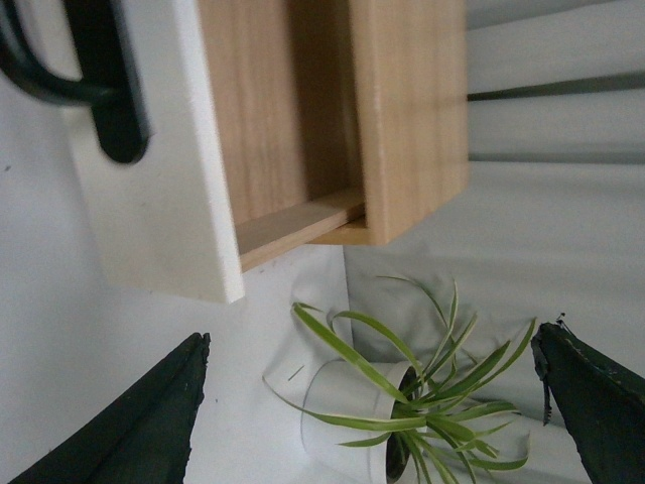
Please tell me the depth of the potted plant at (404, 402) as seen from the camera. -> 0.488 metres.
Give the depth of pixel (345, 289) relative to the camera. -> 0.644 metres.
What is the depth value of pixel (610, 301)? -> 0.447 metres.
